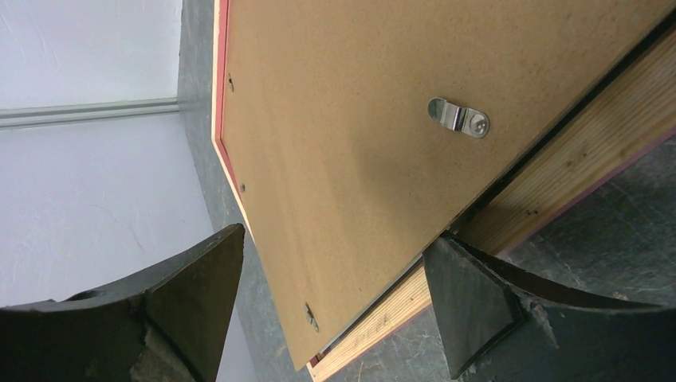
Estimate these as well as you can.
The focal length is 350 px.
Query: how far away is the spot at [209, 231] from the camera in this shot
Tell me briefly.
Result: The z-distance from the camera to the spot at [209, 231] is 0.812 metres.
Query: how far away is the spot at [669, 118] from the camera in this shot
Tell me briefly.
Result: The z-distance from the camera to the spot at [669, 118] is 0.080 metres.
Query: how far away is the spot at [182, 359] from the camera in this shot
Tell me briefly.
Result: The z-distance from the camera to the spot at [182, 359] is 0.089 metres.
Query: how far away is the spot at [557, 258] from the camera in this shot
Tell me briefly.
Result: The z-distance from the camera to the spot at [557, 258] is 0.124 metres.
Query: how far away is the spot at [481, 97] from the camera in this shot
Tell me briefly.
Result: The z-distance from the camera to the spot at [481, 97] is 0.118 metres.
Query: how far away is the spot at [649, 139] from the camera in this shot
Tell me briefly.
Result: The z-distance from the camera to the spot at [649, 139] is 0.084 metres.
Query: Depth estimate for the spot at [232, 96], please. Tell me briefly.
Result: Measured from the camera, the spot at [232, 96] is 0.384 metres away.
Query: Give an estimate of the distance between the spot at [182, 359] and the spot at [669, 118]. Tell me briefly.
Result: Measured point to point, the spot at [182, 359] and the spot at [669, 118] are 0.133 metres apart.
